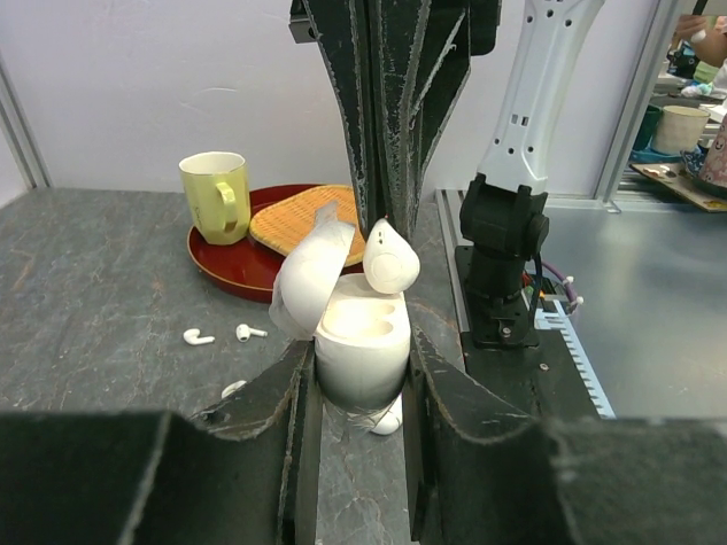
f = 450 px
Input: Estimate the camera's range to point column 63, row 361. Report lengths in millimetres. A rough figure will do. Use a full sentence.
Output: The camera's distance to point column 63, row 361 comes out to 451 mm.
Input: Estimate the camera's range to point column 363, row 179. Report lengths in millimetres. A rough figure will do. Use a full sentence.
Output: The camera's distance to point column 363, row 179 comes out to 136 mm.
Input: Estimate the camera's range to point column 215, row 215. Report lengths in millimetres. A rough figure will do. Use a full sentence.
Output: The camera's distance to point column 215, row 215 comes out to 585 mm.
